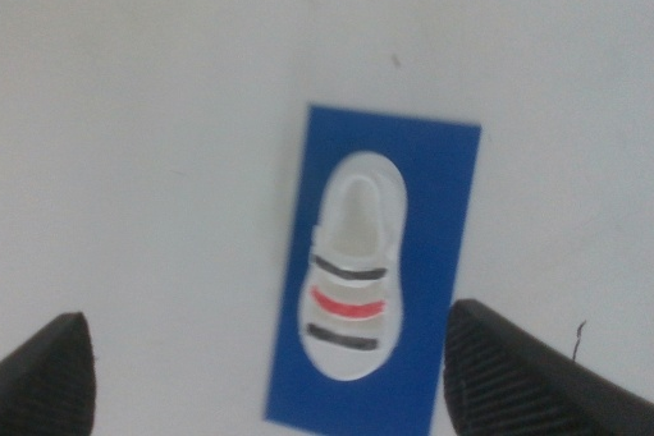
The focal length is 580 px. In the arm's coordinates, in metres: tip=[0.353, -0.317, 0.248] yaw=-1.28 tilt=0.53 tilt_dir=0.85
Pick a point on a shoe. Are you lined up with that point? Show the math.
Shoe: at (353, 270)
Going straight down, the gripper lands at: (383, 276)
Offset right in the image ≈ -0.014 m
Offset up in the image ≈ 0.004 m
Image right, in the arm's axes = (cos(yaw), sin(yaw)) = (cos(-1.28), sin(-1.28)) = (0.287, -0.958)
Image up, in the arm's axes = (-sin(yaw), cos(yaw)) = (0.958, 0.287)
Move = offset right * image right + offset up * image up = -0.014 * (0.287, -0.958) + 0.004 * (0.958, 0.287) = (0.000, 0.015) m
Target = tip + move = (0.353, -0.317) + (0.000, 0.015) = (0.353, -0.302) m
Length of the move = sqrt(0.000^2 + 0.015^2) = 0.015 m
Lined up (within 0.02 m)? 0.015 < 0.02, so yes
